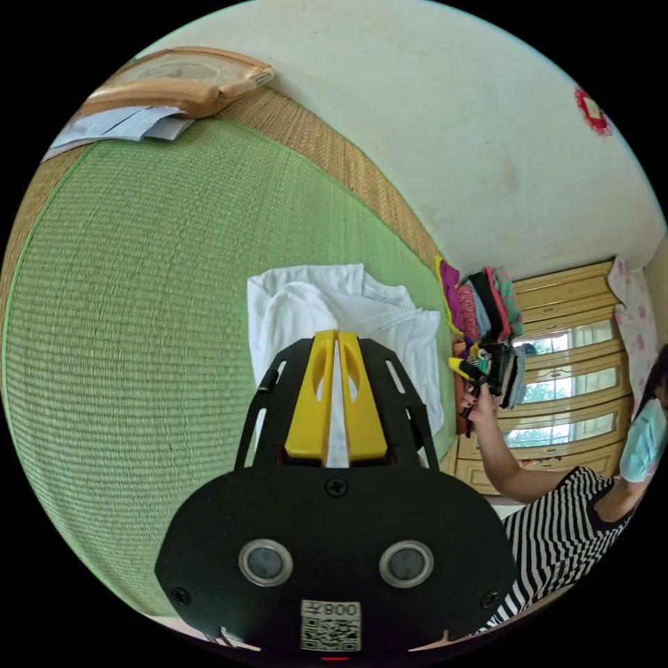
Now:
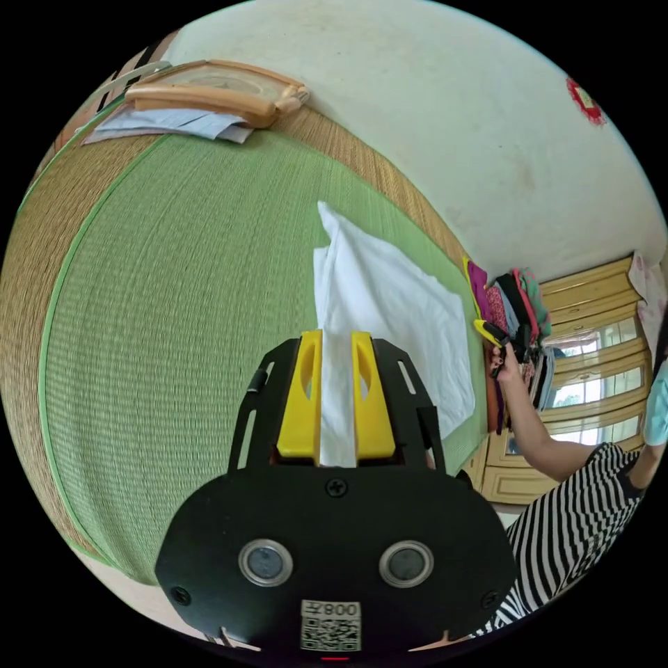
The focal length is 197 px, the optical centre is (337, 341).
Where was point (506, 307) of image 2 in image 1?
[478, 306]
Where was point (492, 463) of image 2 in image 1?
[463, 456]
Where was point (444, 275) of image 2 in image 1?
[414, 282]
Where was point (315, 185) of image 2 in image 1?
[261, 184]
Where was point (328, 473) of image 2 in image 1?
on the gripper
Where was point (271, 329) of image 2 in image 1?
[197, 394]
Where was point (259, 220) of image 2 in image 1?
[179, 245]
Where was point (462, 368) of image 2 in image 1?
[430, 382]
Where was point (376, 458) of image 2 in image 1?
on the gripper
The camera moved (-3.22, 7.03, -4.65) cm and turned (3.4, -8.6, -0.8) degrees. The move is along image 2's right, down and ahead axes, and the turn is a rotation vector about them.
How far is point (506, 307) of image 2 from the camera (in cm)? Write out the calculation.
In image 1: (478, 306)
Lens distortion: too large to triangulate
Depth ~ 102.0 cm
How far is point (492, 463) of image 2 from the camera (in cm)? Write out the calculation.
In image 1: (463, 456)
Lens distortion: too large to triangulate
Depth ~ 117.5 cm
